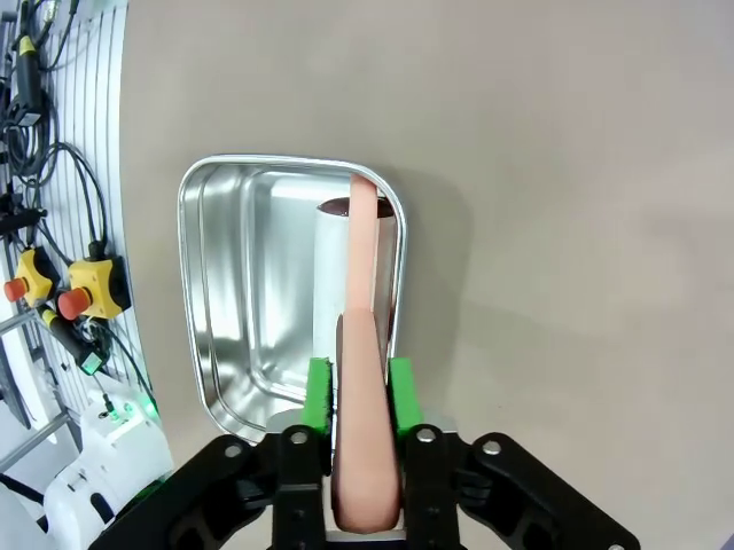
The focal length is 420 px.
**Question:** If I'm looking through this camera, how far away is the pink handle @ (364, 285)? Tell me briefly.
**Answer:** Seen from the camera, the pink handle @ (364, 285) lies at a depth of 7.4 inches.

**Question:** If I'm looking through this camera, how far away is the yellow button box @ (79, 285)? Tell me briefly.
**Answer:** Seen from the camera, the yellow button box @ (79, 285) lies at a depth of 19.2 inches.

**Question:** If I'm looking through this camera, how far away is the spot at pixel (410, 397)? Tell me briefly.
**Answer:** Seen from the camera, the spot at pixel (410, 397) lies at a depth of 5.4 inches.

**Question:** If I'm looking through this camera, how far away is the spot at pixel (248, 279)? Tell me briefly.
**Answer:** Seen from the camera, the spot at pixel (248, 279) lies at a depth of 10.7 inches.

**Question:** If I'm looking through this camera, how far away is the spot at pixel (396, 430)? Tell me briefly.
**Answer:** Seen from the camera, the spot at pixel (396, 430) lies at a depth of 4.9 inches.

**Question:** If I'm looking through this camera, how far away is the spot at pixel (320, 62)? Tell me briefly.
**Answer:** Seen from the camera, the spot at pixel (320, 62) lies at a depth of 8.6 inches.

